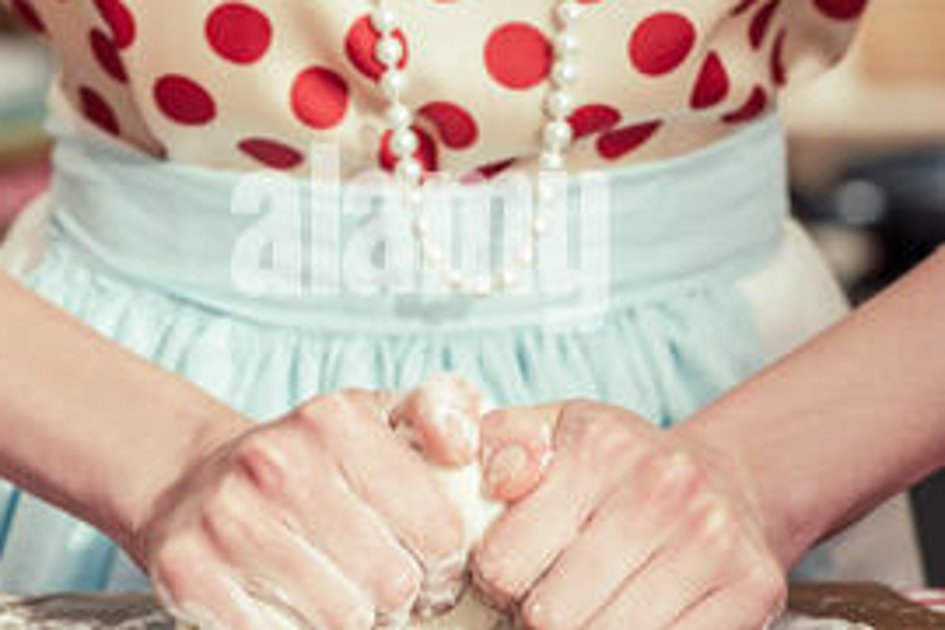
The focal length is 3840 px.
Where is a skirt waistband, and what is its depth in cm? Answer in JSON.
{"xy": [372, 236], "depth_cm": 145.6}
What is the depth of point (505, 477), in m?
1.294
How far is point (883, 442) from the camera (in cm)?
139.0
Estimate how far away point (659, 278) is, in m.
1.502
